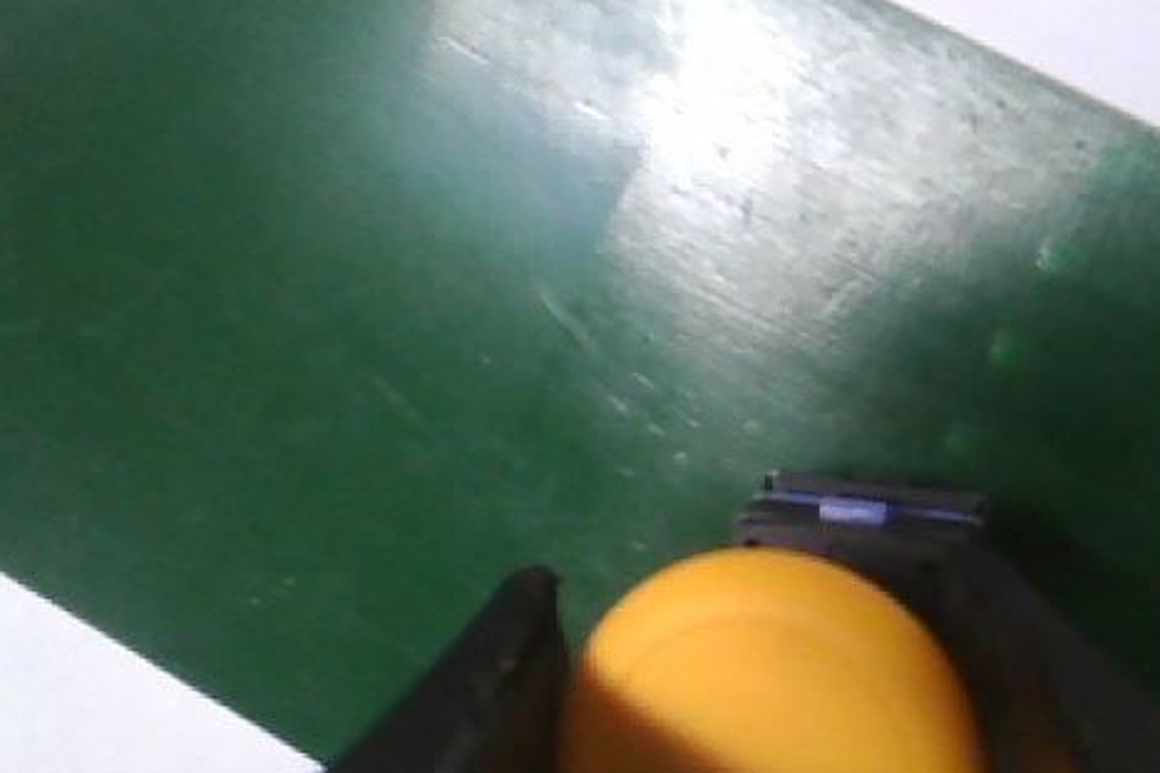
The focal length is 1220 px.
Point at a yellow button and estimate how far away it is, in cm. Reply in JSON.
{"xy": [771, 764], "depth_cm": 9.2}
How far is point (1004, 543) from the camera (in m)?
0.180
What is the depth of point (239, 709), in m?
0.202
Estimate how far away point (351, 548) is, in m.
0.198
